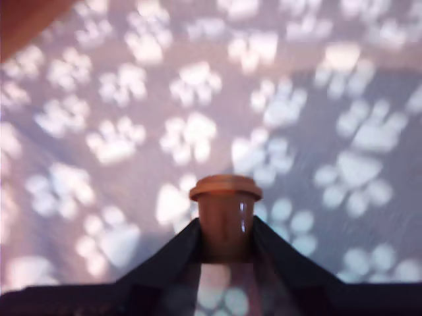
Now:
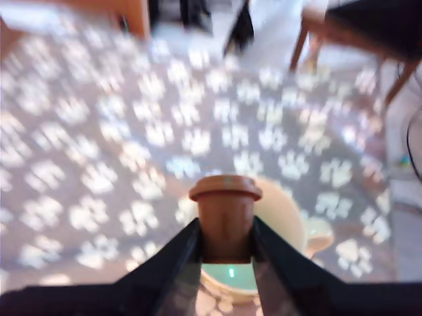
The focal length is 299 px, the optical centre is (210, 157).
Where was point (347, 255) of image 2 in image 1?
out of view
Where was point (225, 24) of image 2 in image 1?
out of view
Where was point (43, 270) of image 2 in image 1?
[320, 40]
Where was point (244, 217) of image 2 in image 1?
moved
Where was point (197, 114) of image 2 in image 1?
out of view
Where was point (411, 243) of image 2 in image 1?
out of view
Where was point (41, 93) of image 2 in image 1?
out of view
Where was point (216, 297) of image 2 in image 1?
out of view
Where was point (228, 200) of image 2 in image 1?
moved
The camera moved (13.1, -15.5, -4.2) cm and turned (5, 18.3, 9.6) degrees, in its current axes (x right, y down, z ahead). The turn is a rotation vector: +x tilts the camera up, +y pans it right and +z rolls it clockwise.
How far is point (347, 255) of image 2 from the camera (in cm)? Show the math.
Same point in image 1: out of view, so can't triangulate
Depth ≈ 27.2 cm
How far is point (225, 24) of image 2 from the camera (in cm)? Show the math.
Same point in image 1: out of view, so can't triangulate
Depth ≈ 146.6 cm
